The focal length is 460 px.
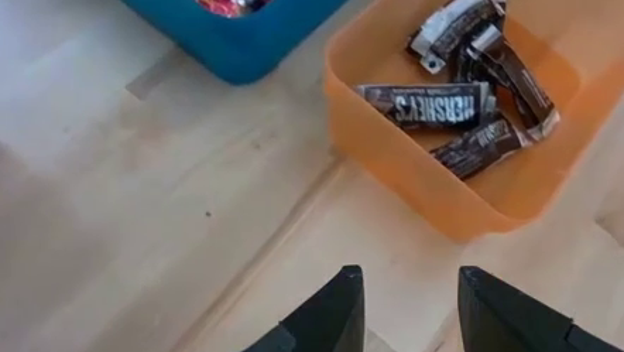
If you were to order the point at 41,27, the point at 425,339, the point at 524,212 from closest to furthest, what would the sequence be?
the point at 524,212 → the point at 425,339 → the point at 41,27

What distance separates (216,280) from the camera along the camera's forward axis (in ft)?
0.777

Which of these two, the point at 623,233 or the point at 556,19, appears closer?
the point at 623,233

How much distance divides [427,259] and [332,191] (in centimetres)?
6.5

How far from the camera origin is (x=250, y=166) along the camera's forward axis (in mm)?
261

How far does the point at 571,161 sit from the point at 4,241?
275 mm

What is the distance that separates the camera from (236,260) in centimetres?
24.1

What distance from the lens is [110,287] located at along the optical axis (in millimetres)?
232

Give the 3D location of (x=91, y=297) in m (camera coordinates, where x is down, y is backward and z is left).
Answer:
(0.059, -0.230, 0.105)

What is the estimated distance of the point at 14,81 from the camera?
269mm

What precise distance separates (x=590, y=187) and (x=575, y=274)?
6.1 centimetres

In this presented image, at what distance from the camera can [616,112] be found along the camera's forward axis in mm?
299

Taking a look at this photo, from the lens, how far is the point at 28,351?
21.9 centimetres

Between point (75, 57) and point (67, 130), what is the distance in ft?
0.150

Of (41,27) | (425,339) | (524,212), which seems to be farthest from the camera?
(41,27)

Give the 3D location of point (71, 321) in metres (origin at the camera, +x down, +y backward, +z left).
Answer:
(0.069, -0.225, 0.112)

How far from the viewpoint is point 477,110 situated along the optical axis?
10.65 inches

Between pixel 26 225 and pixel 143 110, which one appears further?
pixel 143 110

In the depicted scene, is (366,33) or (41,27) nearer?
(366,33)

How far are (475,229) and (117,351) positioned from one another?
18.0 cm

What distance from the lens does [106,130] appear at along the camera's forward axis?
0.263 m

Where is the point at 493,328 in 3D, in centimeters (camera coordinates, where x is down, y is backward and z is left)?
(2.7, -7.7, -3.3)

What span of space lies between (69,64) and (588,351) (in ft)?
0.951
